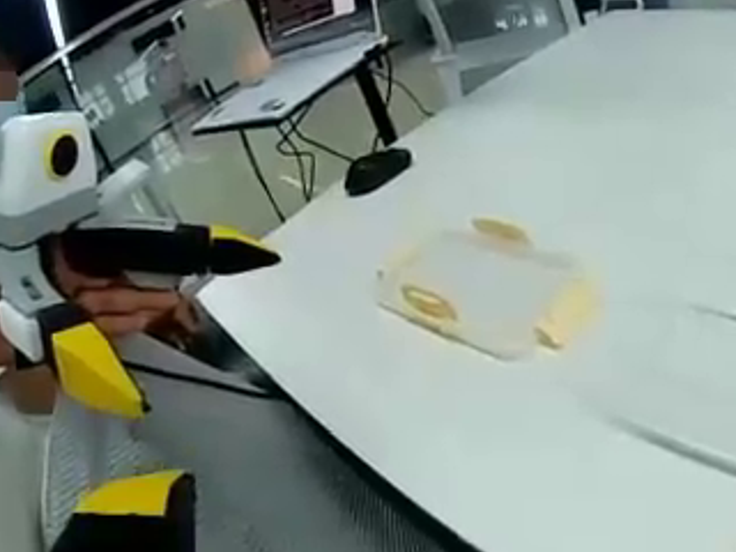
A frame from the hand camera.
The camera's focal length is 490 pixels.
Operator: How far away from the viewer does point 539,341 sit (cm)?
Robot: 32.2cm.
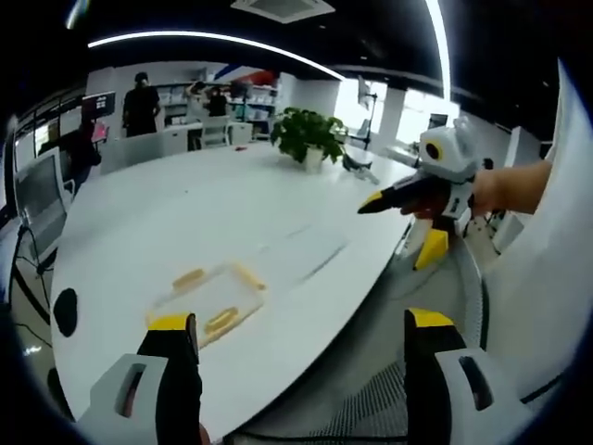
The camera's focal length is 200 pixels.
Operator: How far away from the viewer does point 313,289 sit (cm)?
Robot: 33.3cm.
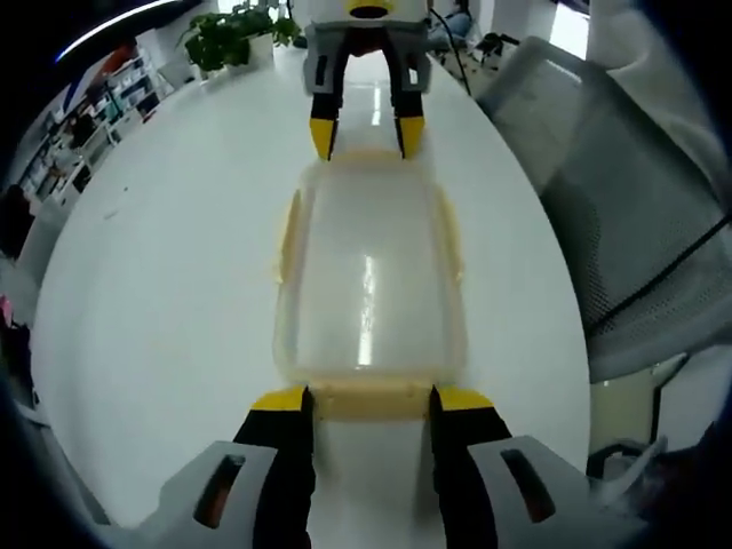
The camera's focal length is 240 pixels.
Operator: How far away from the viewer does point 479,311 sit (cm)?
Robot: 14.6cm.
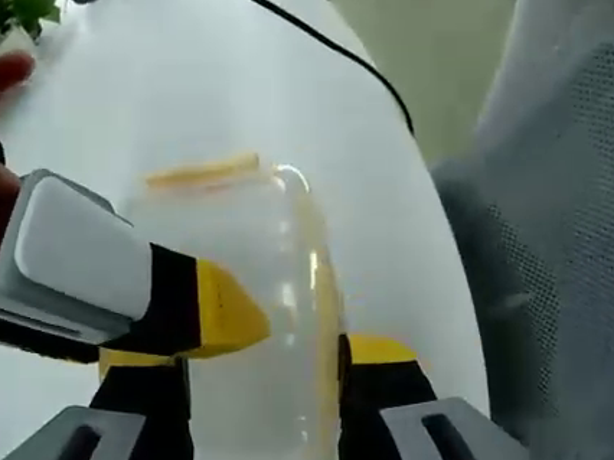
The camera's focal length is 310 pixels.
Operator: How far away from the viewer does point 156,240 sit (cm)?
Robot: 22.0cm.
